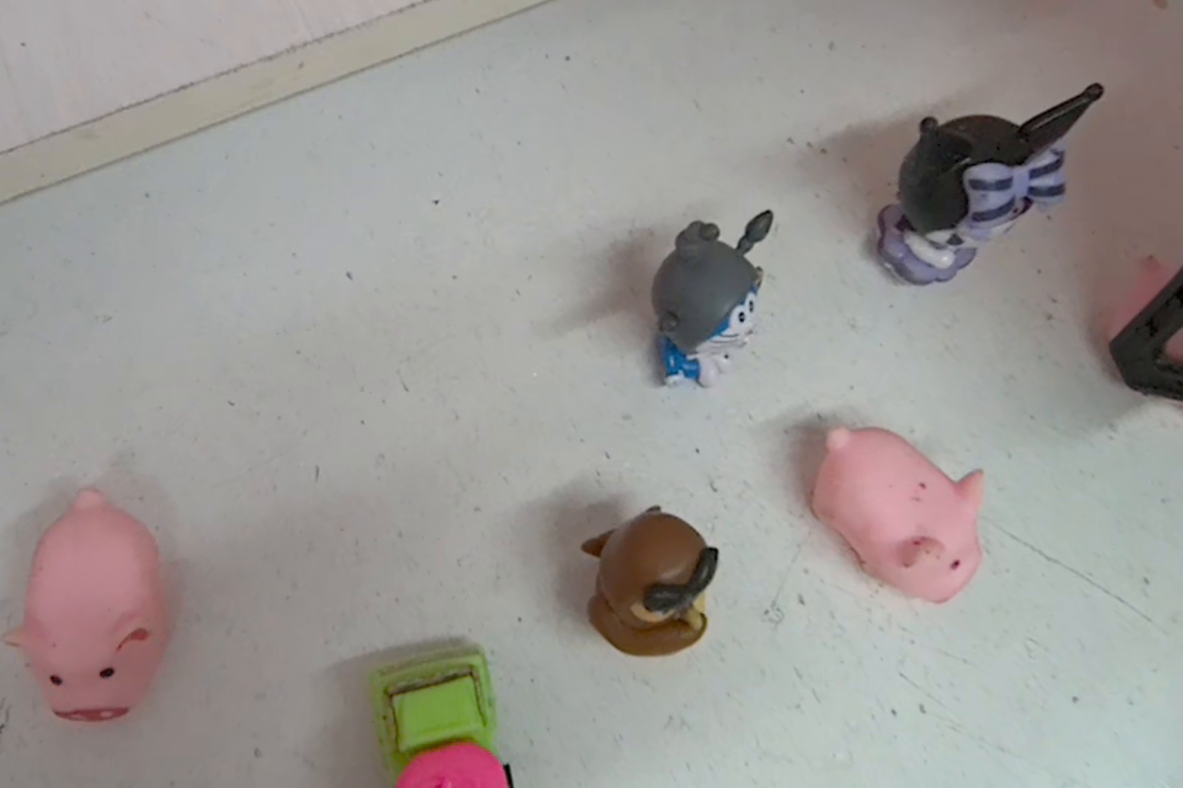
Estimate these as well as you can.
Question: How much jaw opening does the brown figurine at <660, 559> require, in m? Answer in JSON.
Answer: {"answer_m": 0.028}

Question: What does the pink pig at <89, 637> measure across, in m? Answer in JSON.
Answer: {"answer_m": 0.034}

